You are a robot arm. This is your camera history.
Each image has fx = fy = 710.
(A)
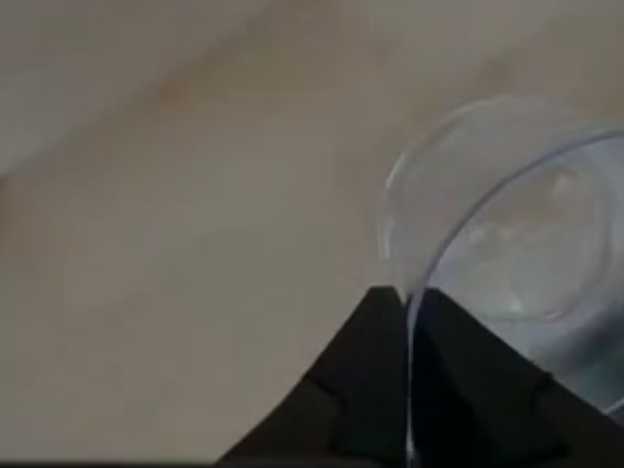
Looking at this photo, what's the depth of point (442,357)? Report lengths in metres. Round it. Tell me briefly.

Its depth is about 0.08 m.

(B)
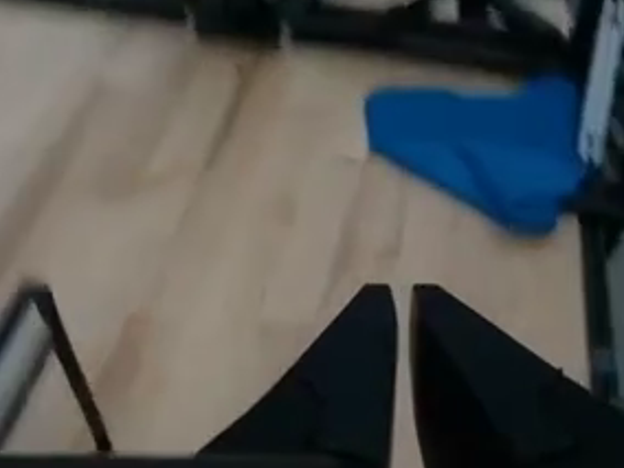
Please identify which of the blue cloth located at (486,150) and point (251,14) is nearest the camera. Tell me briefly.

The blue cloth located at (486,150) is in front.

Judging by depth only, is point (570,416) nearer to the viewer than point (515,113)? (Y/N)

Y

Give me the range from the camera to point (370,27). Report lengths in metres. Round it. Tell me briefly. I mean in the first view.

Roughly 0.19 m from the viewpoint.

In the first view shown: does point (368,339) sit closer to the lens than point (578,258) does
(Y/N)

Y

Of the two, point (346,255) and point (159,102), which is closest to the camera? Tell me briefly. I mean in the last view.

Point (346,255) is closer to the camera.

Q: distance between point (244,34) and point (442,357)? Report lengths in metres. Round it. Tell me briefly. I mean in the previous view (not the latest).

approx 0.12 m

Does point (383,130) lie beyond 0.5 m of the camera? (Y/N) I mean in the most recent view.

Y

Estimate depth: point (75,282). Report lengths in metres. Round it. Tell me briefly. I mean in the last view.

Approximately 0.54 m.

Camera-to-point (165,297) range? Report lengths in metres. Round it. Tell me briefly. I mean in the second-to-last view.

I'd say 0.20 m.

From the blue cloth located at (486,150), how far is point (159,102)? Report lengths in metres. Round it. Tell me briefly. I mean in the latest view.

Estimated: 0.31 m.

